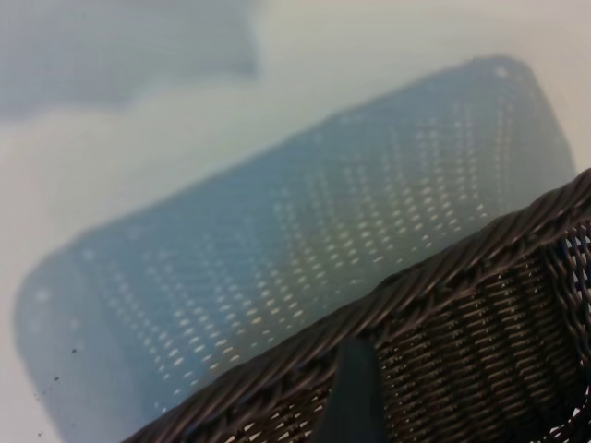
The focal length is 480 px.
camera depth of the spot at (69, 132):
0.289 m
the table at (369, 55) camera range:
0.335 m
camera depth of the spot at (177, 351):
0.316 m
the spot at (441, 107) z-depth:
0.351 m
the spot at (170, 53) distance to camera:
0.305 m
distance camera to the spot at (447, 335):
0.334 m
